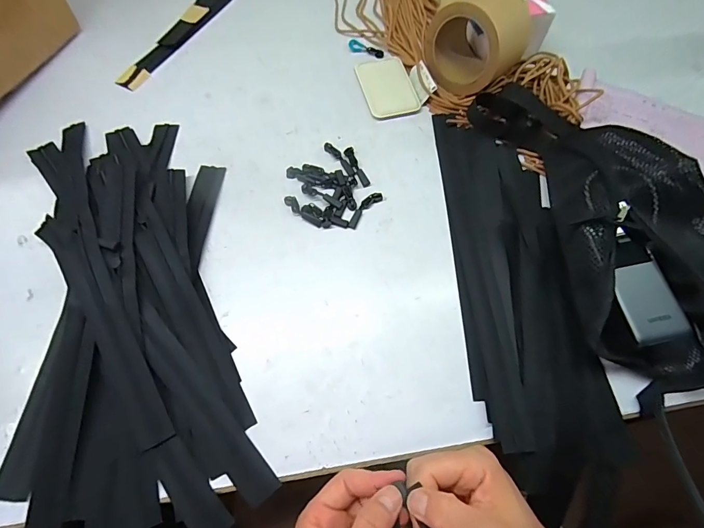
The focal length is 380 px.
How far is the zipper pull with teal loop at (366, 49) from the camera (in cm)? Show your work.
Edges: (348, 42), (383, 57)
Actual span ≈ 5.6 cm
Span in the image = √((383 - 348)² + (57 - 42)²) = 38 px
Distance = focal length × actual span / span in the image = 380 × 5.6 / 38 = 56.0 cm
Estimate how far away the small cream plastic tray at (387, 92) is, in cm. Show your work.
Edges: (375, 60), (398, 116)
Actual span ≈ 8.3 cm
Span in the image = √((398 - 375)² + (116 - 60)²) = 61 px
Distance = focal length × actual span / span in the image = 380 × 8.3 / 61 = 51.7 cm
